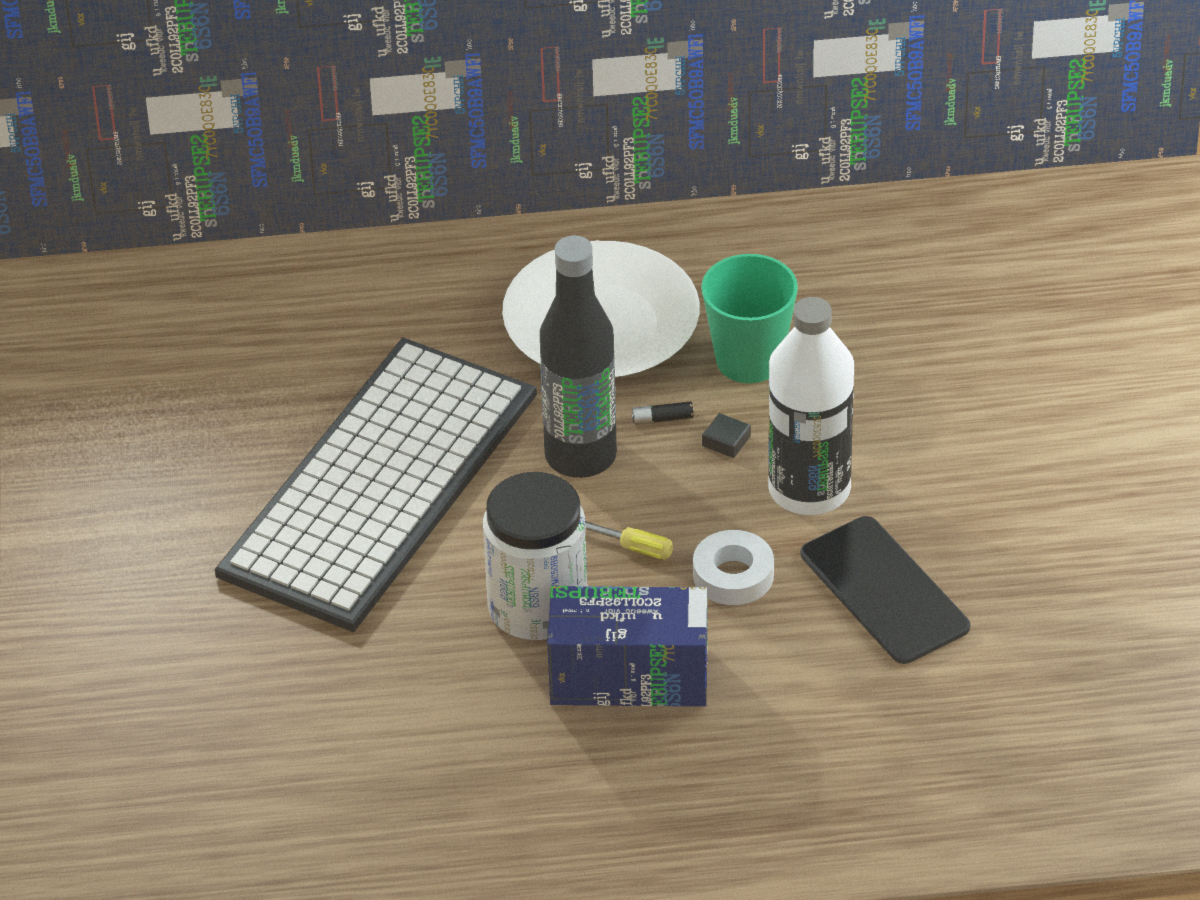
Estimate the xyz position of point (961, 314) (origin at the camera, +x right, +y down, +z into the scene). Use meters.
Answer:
(0.308, -0.115, 3.884)

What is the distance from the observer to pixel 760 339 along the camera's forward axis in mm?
3784

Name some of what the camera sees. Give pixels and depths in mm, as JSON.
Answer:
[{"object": "box", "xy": [628, 646], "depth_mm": 3533}, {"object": "jar", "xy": [531, 549], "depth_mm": 3556}]

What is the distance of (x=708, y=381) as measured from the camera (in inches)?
150.95

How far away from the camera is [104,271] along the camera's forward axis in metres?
3.94

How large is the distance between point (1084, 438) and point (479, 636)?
0.54m

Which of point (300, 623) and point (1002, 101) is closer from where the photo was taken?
point (300, 623)

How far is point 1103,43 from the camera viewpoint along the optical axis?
4.13 metres

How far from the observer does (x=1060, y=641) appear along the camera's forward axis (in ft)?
11.88

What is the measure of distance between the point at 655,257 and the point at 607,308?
2.50 inches

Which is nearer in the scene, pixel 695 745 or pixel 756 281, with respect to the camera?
pixel 695 745

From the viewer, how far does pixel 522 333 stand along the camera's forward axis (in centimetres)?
385.6

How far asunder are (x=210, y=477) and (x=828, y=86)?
73.0 centimetres

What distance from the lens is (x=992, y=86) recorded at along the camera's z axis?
13.616 feet

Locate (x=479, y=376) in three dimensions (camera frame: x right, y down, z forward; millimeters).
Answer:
(-101, -62, 3824)

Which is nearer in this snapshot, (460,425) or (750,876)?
(750,876)

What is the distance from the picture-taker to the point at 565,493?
3.58 m

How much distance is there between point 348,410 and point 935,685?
0.56m
